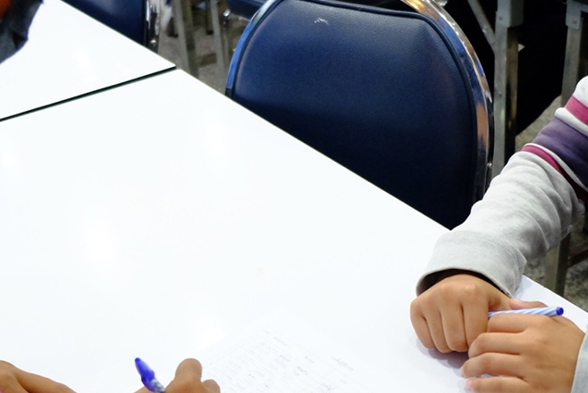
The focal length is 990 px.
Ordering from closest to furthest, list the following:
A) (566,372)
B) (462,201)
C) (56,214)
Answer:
1. (566,372)
2. (56,214)
3. (462,201)

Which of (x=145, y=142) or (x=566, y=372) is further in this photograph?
(x=145, y=142)

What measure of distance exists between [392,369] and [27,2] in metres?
0.47

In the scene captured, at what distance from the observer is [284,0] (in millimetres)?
1545

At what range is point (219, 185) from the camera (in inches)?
50.7

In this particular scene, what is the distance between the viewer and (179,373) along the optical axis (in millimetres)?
873

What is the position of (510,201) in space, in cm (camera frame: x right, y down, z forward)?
(25, 1, 114)

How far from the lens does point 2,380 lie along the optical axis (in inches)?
35.8

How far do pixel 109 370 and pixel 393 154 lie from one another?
0.66 metres

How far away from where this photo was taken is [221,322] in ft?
3.37

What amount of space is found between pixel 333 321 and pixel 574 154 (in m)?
0.40

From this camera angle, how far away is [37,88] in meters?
1.60

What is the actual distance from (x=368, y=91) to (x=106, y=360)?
66 cm

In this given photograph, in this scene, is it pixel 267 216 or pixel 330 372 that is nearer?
pixel 330 372

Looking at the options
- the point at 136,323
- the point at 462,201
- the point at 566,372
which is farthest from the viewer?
the point at 462,201

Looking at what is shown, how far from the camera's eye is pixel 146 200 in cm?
126

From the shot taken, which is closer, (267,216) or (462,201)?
(267,216)

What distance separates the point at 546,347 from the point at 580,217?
1.38 ft

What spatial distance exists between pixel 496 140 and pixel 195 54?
1.30 metres

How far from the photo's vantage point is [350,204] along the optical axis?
1.22 m

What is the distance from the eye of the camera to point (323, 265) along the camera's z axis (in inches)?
43.5

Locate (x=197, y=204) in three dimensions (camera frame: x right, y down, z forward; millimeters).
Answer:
(-119, 10, 1246)

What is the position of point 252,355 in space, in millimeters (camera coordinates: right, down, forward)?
(-40, 155, 968)
